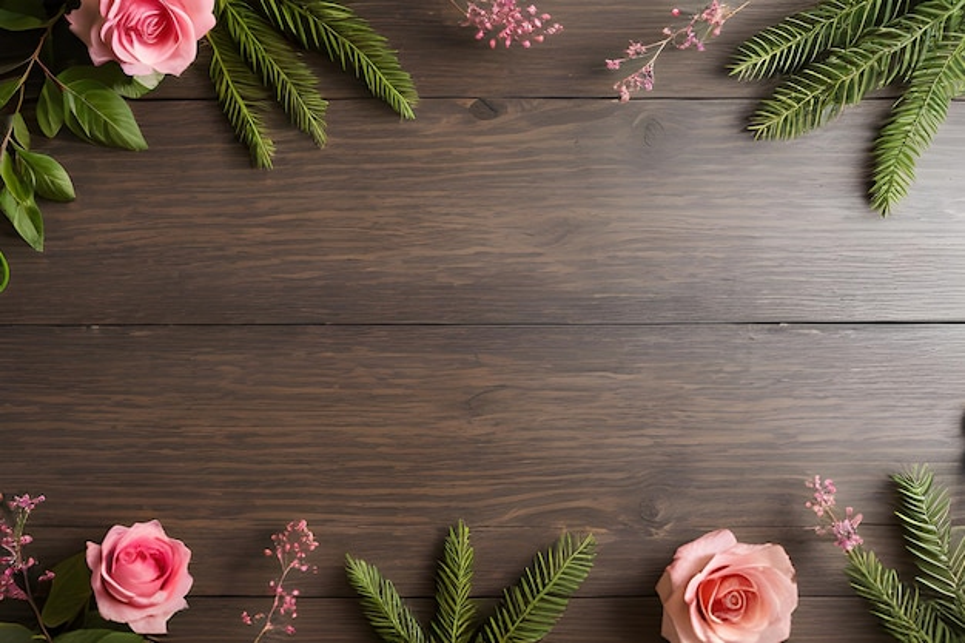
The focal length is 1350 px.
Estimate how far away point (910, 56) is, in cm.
75.0
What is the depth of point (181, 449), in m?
0.78
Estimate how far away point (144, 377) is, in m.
0.78
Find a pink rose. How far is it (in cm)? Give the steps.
Pixel: (139, 575)
Endpoints: (121, 526), (159, 632)
Size in the image = sqrt((159 - 121)^2 + (632 - 526)^2) = 113 px
Physical size: about 6.3 cm
Distance from the camera = focal length * physical size / size in the image = 1350 * 6.3 / 113 = 75.3 cm
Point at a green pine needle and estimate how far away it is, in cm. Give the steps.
Pixel: (241, 97)
Endpoints: (215, 26), (268, 168)
Size in the image = sqrt((268 - 215)^2 + (168 - 26)^2) = 152 px
Physical size: about 8.6 cm
Distance from the camera = focal length * physical size / size in the image = 1350 * 8.6 / 152 = 76.4 cm
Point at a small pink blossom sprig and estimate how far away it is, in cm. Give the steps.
Pixel: (831, 517)
Endpoints: (811, 480), (853, 548)
Size in the image = sqrt((853 - 811)^2 + (548 - 480)^2) = 80 px
Physical size: about 4.5 cm
Distance from the camera = focal length * physical size / size in the image = 1350 * 4.5 / 80 = 75.9 cm
